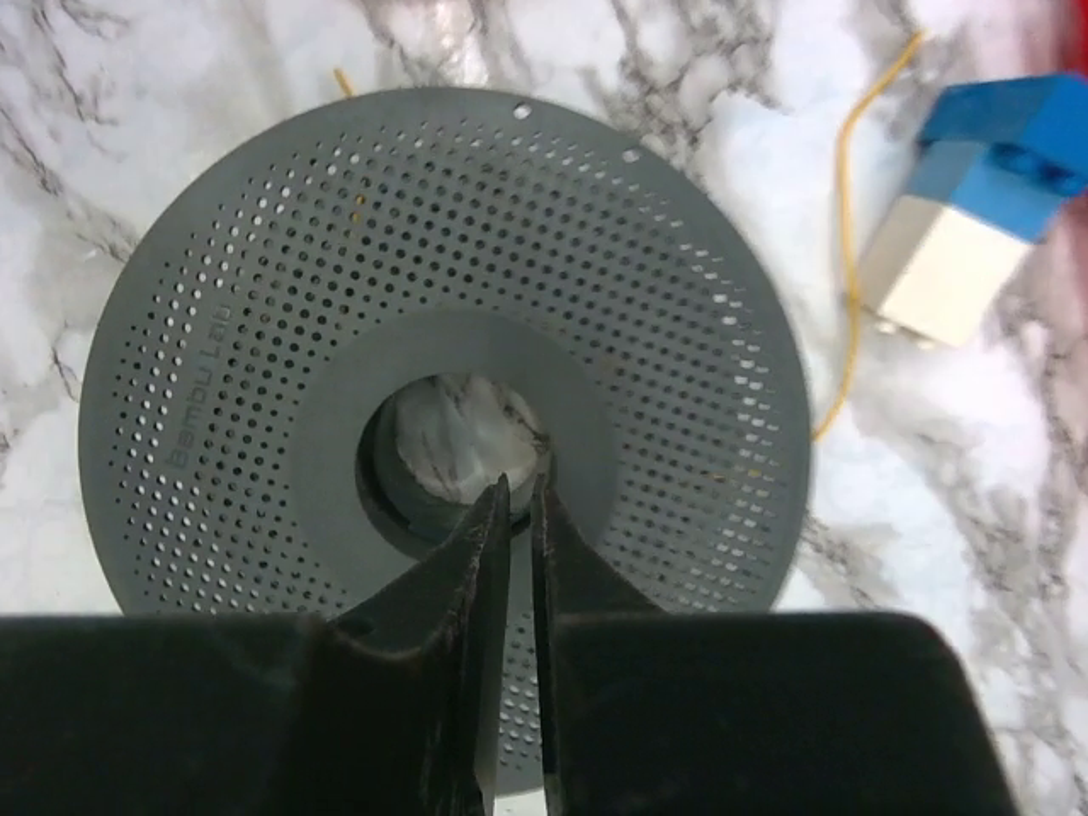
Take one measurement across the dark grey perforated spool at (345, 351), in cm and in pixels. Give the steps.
Actual span ≈ 18.6 cm
Edges: (93, 354), (795, 348)
Span in pixels = √((795 - 93)² + (354 - 348)²) = 702 px
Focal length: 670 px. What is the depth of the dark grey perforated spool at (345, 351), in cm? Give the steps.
Distance = focal length × actual span / span in pixels = 670 × 18.6 / 702 = 17.8 cm
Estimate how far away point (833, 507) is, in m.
0.260
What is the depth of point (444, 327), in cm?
17.5
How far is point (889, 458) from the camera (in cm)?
25.8
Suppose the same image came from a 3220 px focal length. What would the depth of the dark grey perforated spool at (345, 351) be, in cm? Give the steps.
Distance = focal length × actual span / span in pixels = 3220 × 18.6 / 702 = 85.3 cm
